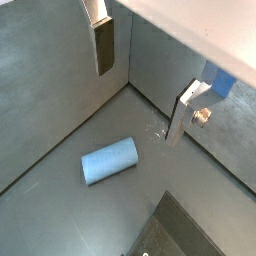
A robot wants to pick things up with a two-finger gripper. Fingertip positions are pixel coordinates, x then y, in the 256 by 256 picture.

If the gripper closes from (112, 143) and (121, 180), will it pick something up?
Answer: Yes

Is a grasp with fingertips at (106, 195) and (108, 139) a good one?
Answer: Yes

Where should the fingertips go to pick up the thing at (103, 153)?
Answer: [[107, 142], [116, 187]]

